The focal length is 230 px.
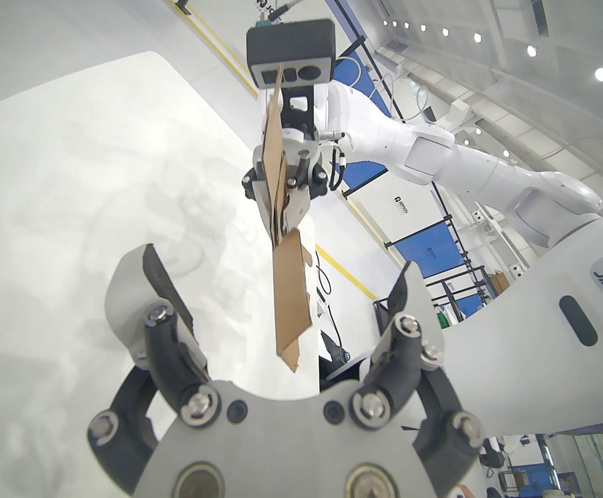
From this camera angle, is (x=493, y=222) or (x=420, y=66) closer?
(x=493, y=222)

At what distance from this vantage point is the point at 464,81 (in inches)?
173.54

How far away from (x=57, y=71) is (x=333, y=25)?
1.423m

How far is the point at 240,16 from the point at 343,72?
118.4 cm

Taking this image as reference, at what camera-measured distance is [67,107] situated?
26.4 centimetres

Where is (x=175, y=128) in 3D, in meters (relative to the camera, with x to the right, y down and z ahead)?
(-0.210, -0.232, 0.412)

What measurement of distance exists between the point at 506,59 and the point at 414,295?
572.2 centimetres

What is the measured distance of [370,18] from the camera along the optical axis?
173.48 inches

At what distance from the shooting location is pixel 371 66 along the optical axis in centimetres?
232.8

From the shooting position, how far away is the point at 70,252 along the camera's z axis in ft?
0.705

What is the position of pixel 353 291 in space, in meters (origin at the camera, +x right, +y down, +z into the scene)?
(0.640, 0.383, 2.229)

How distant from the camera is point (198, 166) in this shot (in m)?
0.420

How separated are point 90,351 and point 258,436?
231 millimetres

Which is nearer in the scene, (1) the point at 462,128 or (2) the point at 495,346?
(2) the point at 495,346

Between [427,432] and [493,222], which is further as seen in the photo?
[493,222]

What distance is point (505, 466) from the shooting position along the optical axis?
3480 millimetres

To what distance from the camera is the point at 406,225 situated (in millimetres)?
3615

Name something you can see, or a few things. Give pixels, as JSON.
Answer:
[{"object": "black metal rack", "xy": [464, 283]}]
